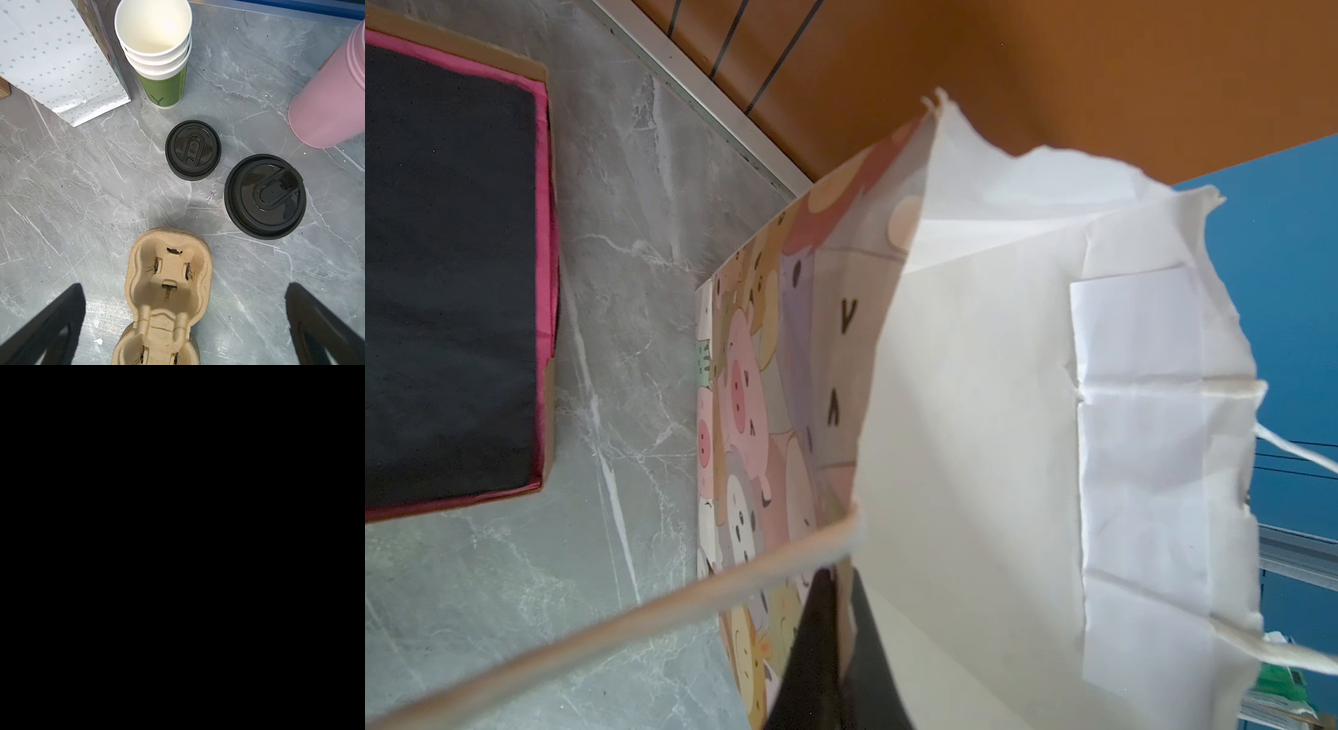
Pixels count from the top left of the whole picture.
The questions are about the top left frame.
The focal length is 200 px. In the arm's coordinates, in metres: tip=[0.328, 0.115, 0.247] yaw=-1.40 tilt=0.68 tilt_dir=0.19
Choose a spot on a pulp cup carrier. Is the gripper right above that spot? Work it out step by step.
Pulp cup carrier: at (168, 284)
Going straight down, the gripper lands at: (188, 249)
Gap right in the picture ≈ -0.027 m
Gap up in the picture ≈ -0.046 m
Picture right, in the arm's axes = (cos(yaw), sin(yaw)) = (cos(-1.40), sin(-1.40)) = (0.170, -0.985)
Picture up, in the arm's axes = (-sin(yaw), cos(yaw)) = (0.985, 0.170)
Move = gap right × picture right + gap up × picture up = -0.027 × (0.170, -0.985) + (-0.046) × (0.985, 0.170) = (-0.050, 0.019) m
Goal = tip + move = (0.328, 0.115) + (-0.050, 0.019) = (0.278, 0.134) m
Length of the move = √((-0.050)² + 0.019²) = 0.053 m
Lined up (within 0.02 m)? 0.053 ≥ 0.02, so no
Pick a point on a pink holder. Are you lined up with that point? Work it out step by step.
Pink holder: at (342, 94)
Going straight down, the gripper lands at: (188, 249)
Gap right in the picture ≈ 0.186 m
Gap up in the picture ≈ 0.176 m
Picture right, in the arm's axes = (cos(yaw), sin(yaw)) = (cos(-1.40), sin(-1.40)) = (0.170, -0.985)
Picture up, in the arm's axes = (-sin(yaw), cos(yaw)) = (0.985, 0.170)
Move = gap right × picture right + gap up × picture up = 0.186 × (0.170, -0.985) + 0.176 × (0.985, 0.170) = (0.205, -0.153) m
Goal = tip + move = (0.328, 0.115) + (0.205, -0.153) = (0.533, -0.038) m
Length of the move = √(0.205² + (-0.153)²) = 0.256 m
Lined up (within 0.02 m)? 0.256 ≥ 0.02, so no
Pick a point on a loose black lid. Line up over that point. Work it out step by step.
Loose black lid: at (192, 150)
Going straight down, the gripper lands at: (188, 249)
Gap right in the picture ≈ 0.006 m
Gap up in the picture ≈ 0.135 m
Picture right, in the arm's axes = (cos(yaw), sin(yaw)) = (cos(-1.40), sin(-1.40)) = (0.170, -0.985)
Picture up, in the arm's axes = (-sin(yaw), cos(yaw)) = (0.985, 0.170)
Move = gap right × picture right + gap up × picture up = 0.006 × (0.170, -0.985) + 0.135 × (0.985, 0.170) = (0.134, 0.017) m
Goal = tip + move = (0.328, 0.115) + (0.134, 0.017) = (0.462, 0.132) m
Length of the move = √(0.134² + 0.017²) = 0.135 m
Lined up to begin with (within 0.02 m)? 0.135 ≥ 0.02, so no
